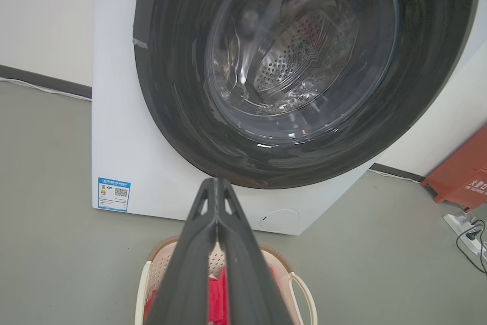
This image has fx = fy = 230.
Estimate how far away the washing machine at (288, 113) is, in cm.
39.7
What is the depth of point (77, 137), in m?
0.71
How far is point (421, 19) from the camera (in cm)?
30.1
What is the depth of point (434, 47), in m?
0.32
